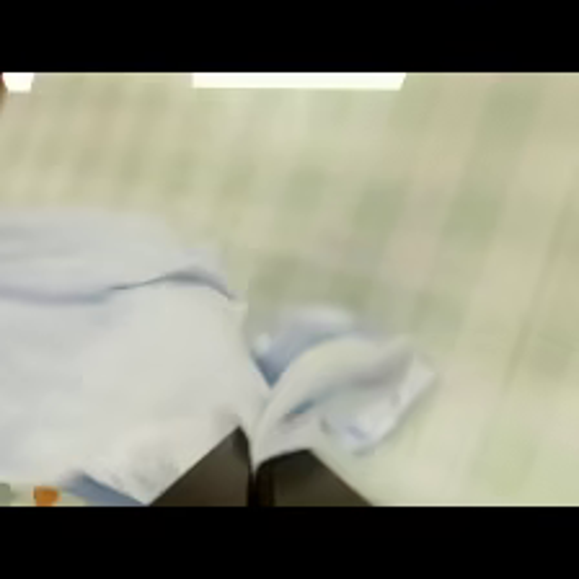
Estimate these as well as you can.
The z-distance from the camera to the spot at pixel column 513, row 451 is 40.6 centimetres.
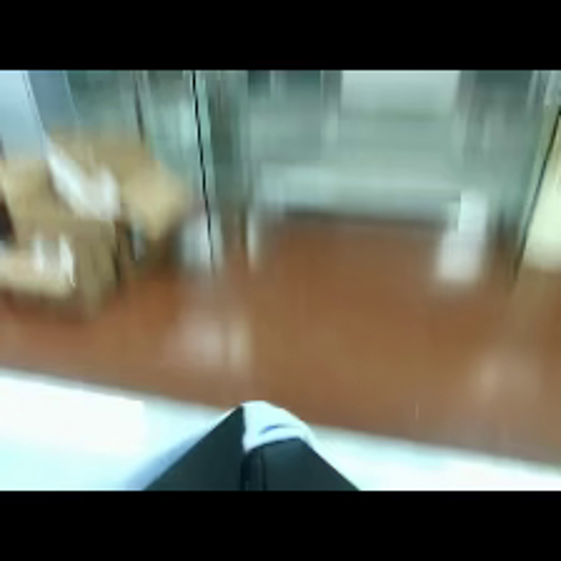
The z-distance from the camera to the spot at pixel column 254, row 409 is 18.9 centimetres.
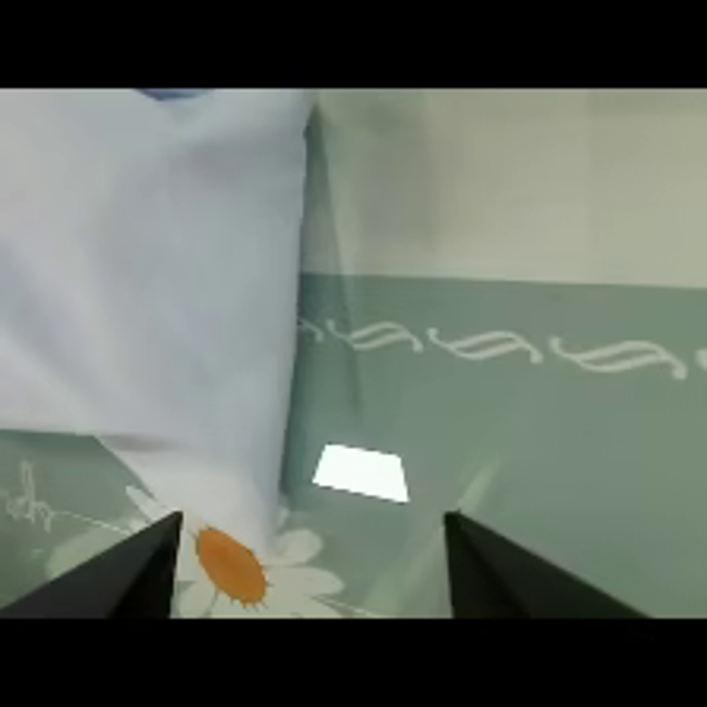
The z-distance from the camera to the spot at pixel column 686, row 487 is 20.0 centimetres.
